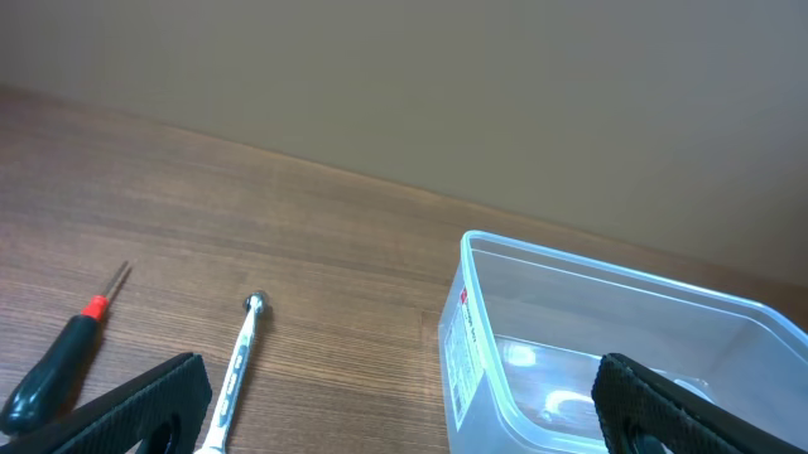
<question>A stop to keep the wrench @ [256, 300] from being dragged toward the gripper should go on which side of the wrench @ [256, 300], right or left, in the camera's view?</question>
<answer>right</answer>
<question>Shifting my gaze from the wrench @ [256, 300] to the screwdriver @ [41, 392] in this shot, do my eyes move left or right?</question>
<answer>left</answer>
